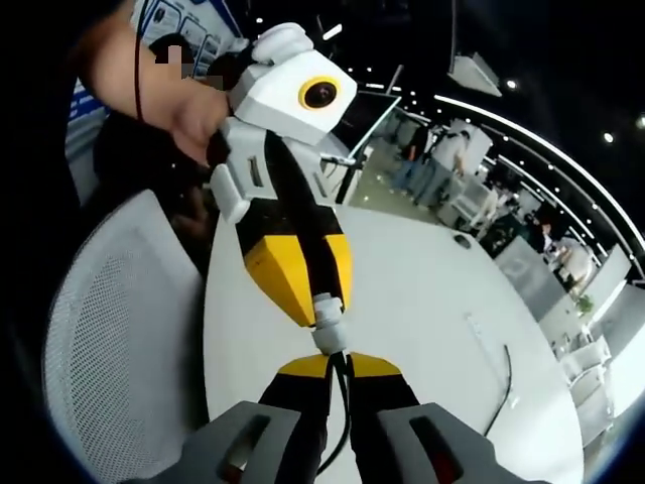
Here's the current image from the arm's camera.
### How far is the surface at (401, 90) from me, looking through this camera?
approx. 3901 mm

### What is the distance between the camera and the surface at (221, 395)?
approx. 190 mm

### How far is the surface at (292, 235) from where the picture was taken?
approx. 109 mm

### Which is farther away in this picture, the surface at (395, 142) or the surface at (435, 338)?
the surface at (395, 142)

### Is the surface at (225, 155) in front of the surface at (201, 397), as seen from the camera?
yes

